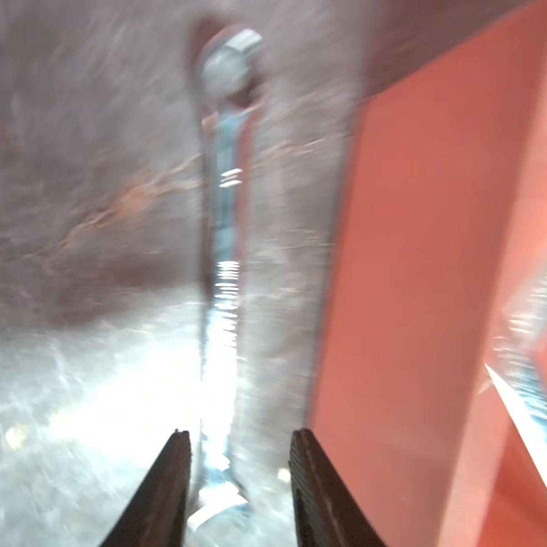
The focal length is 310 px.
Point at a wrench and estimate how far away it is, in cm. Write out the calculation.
Location: (227, 78)
Opposite edges: (221, 513), (229, 26)
Size in pixels = sqrt((229 - 221)**2 + (513 - 26)**2) = 487 px
Real size ~ 21.8 cm
Distance from the camera = focal length * real size / size in pixels = 310 * 21.8 / 487 = 13.9 cm
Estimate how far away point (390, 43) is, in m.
0.154
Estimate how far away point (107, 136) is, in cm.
11.7
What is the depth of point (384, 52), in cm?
15.4
